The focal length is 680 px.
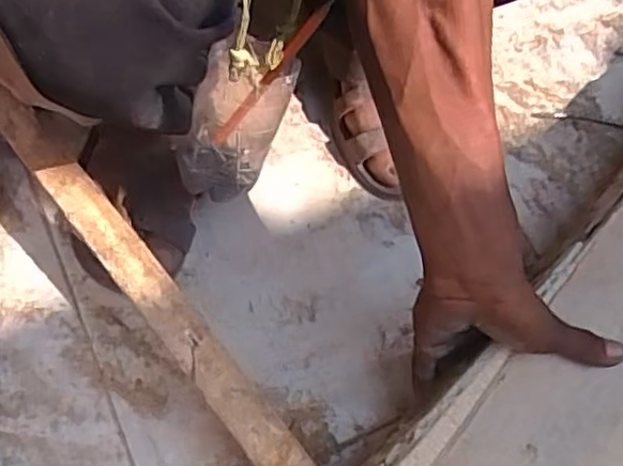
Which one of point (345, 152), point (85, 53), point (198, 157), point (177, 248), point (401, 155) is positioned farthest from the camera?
point (345, 152)

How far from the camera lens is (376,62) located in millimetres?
406

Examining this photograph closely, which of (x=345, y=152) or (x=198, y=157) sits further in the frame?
(x=345, y=152)

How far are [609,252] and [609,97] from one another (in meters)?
0.280

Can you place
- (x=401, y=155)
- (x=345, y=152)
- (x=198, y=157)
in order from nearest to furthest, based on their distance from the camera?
(x=401, y=155), (x=198, y=157), (x=345, y=152)

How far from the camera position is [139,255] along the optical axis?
18.73 inches

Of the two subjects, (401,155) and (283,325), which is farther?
(283,325)

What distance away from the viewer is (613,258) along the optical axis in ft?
1.675

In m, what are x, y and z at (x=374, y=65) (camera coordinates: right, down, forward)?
(0.038, -0.101, 0.411)

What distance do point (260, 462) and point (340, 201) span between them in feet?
0.837

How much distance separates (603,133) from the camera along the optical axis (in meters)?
0.691

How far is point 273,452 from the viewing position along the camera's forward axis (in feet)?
1.542

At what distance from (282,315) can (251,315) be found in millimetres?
27

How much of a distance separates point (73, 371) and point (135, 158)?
179mm

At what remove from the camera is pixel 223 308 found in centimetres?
57.5

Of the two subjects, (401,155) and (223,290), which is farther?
(223,290)

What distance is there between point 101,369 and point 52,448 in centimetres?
6.8

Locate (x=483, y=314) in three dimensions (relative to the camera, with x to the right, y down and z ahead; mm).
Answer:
(106, 51, 427)

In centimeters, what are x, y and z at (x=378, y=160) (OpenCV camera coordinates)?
(6.1, -6.6, 62.3)

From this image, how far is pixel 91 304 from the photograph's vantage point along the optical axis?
55.6cm

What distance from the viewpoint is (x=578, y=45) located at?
0.745 m

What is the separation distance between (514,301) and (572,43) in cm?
43.9

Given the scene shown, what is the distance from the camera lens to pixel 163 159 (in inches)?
22.22
